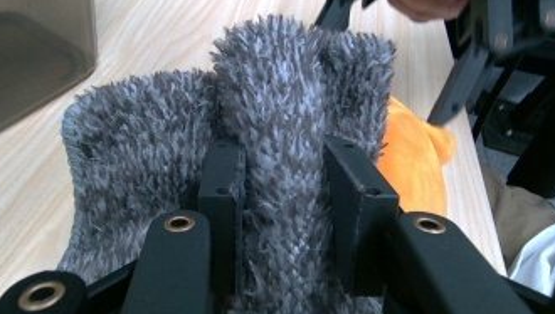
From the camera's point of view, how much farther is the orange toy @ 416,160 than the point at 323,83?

3.4 cm farther.

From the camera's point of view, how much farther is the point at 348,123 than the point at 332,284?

2.2 cm farther.

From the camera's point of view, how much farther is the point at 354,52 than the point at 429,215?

3.2 cm farther.

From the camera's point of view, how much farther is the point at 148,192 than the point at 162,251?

4.1 cm farther.

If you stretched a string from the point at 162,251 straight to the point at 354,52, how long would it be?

approx 7.9 cm

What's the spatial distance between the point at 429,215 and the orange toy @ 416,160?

Just about 7.2 cm.

